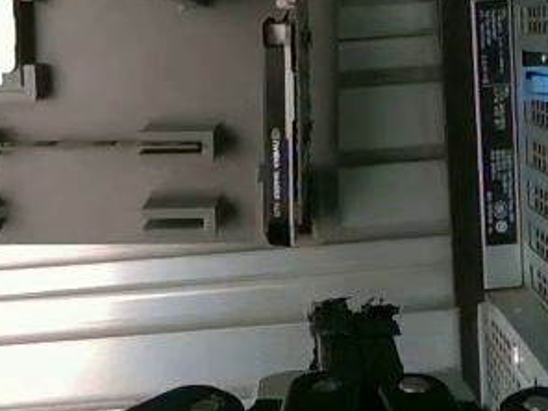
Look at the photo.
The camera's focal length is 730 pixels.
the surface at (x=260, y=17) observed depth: 347 millimeters
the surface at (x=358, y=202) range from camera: 372 millimeters
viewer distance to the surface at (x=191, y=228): 349 millimeters
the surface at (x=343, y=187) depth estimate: 370 millimeters
